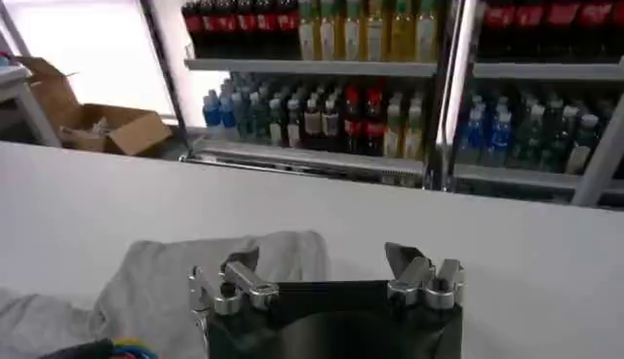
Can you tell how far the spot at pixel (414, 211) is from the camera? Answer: approx. 320 mm
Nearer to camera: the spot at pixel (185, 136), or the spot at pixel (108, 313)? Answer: the spot at pixel (108, 313)
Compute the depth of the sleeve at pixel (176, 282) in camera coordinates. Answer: approx. 268 mm
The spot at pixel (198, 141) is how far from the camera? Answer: approx. 1374 mm
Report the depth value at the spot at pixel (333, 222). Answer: approx. 315 mm
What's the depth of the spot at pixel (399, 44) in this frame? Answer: approx. 966 mm
